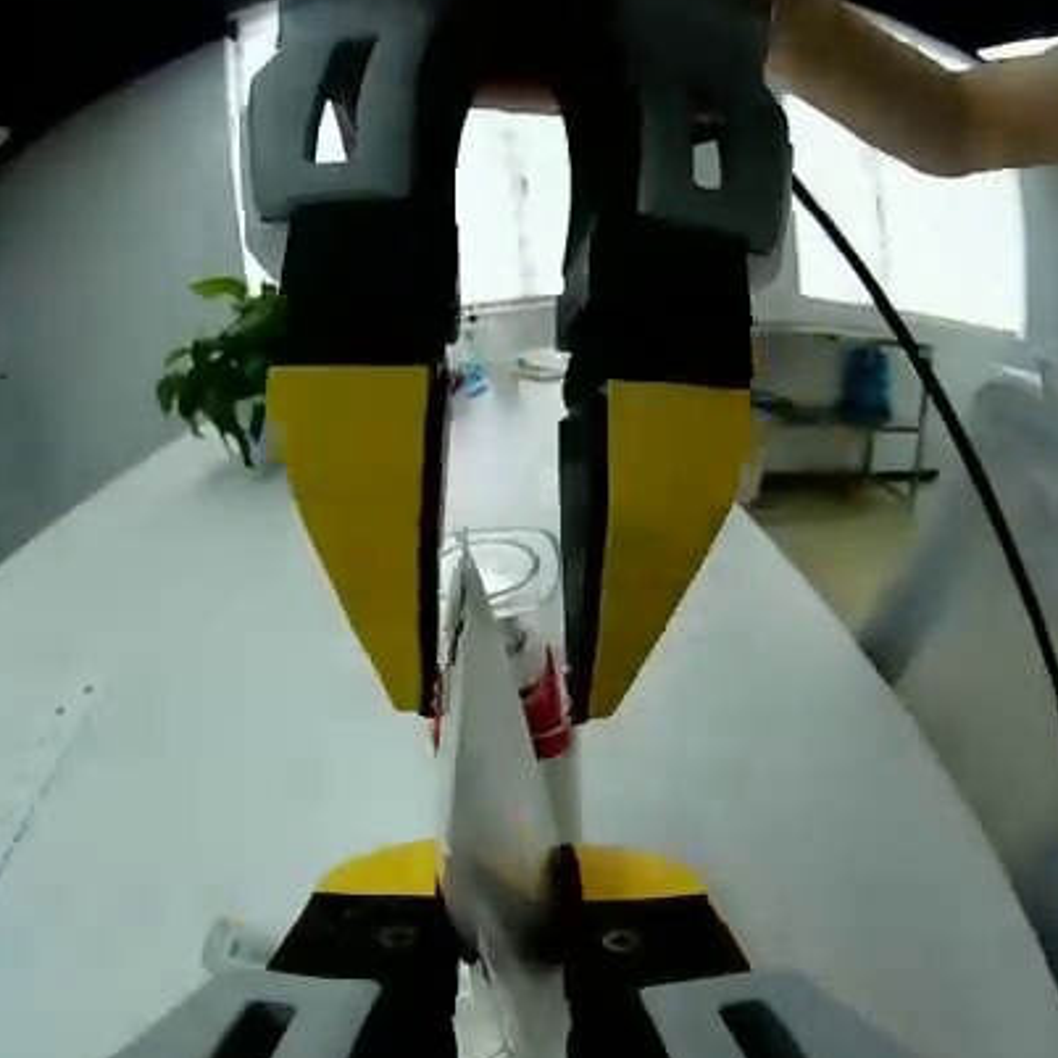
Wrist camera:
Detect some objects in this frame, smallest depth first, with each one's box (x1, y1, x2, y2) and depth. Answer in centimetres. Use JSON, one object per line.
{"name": "green potted plant", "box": [155, 276, 287, 468], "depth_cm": 75.3}
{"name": "metal shelf", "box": [750, 337, 929, 497], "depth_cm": 224.1}

